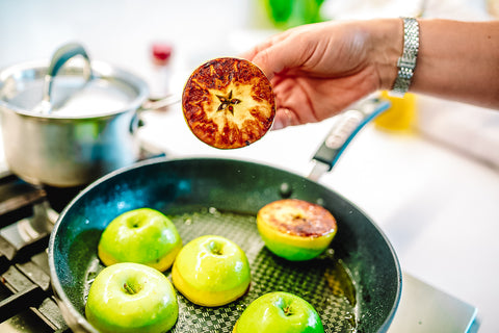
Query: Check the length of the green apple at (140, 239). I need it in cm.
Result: 7 centimeters, roughly.
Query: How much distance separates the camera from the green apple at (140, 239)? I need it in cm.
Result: It's 46 centimeters away.
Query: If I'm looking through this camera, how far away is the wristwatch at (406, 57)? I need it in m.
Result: The wristwatch at (406, 57) sits about 0.52 meters away.
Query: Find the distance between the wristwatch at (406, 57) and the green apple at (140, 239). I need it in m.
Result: Estimated: 0.29 meters.
